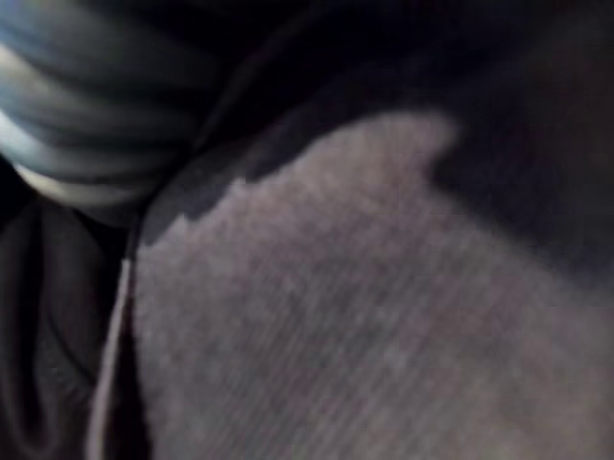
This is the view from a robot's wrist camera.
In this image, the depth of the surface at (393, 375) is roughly 7.3 cm.
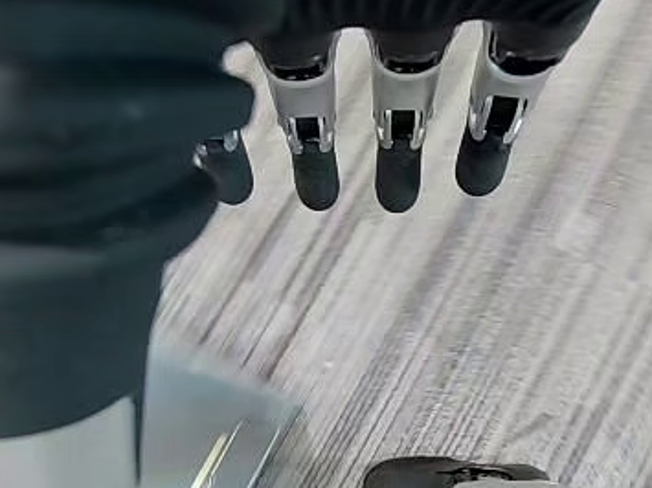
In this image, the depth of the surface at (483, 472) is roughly 52.0 cm.
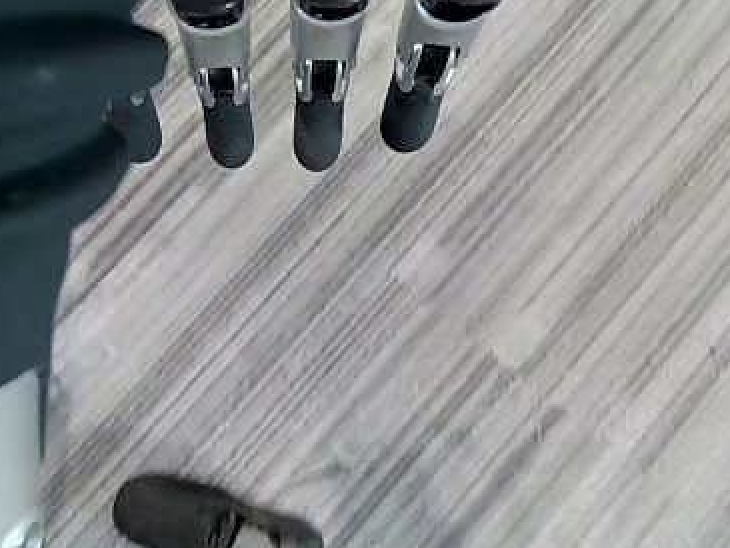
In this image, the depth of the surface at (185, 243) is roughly 56.7 cm.
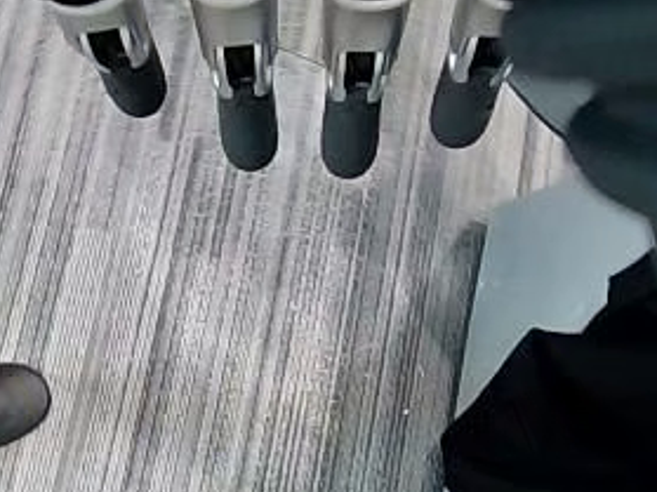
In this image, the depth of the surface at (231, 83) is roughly 16.0 cm.
